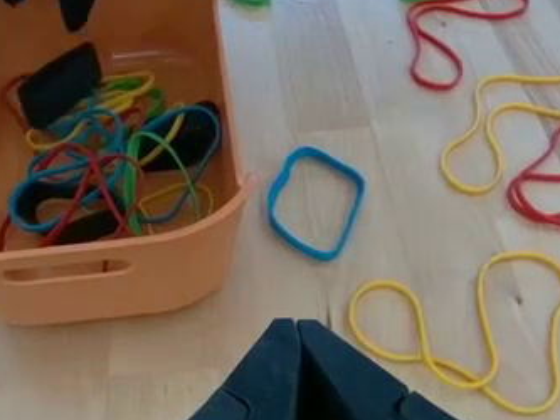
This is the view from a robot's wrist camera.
Which is closer to where the photo was taken from, the surface at [101, 59] or the surface at [106, 136]? The surface at [106, 136].
Guess how far the surface at [318, 378] is from the lens. Use m. 0.082 m.
Judging by depth only, is the surface at [253, 318] nearer to the viewer than the surface at [380, 91]? (yes/no) Yes.
